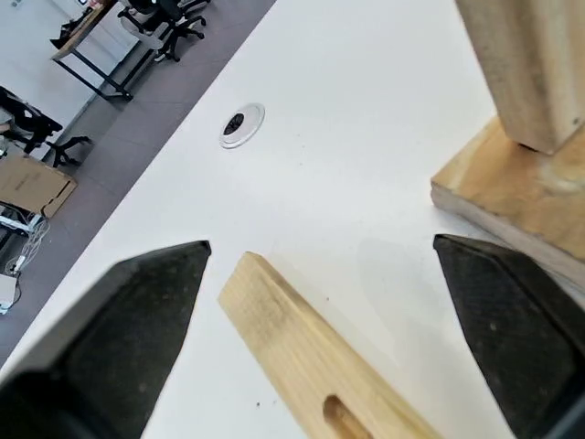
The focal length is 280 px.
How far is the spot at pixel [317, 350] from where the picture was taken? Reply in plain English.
Estimated at 13.3 centimetres.
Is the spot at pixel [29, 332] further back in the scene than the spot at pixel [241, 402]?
yes
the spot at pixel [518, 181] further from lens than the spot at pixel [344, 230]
no
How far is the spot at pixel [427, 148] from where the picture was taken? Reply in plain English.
I'd estimate 17.7 centimetres.
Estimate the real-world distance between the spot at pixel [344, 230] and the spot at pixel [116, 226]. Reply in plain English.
I'd say 30.8 centimetres.
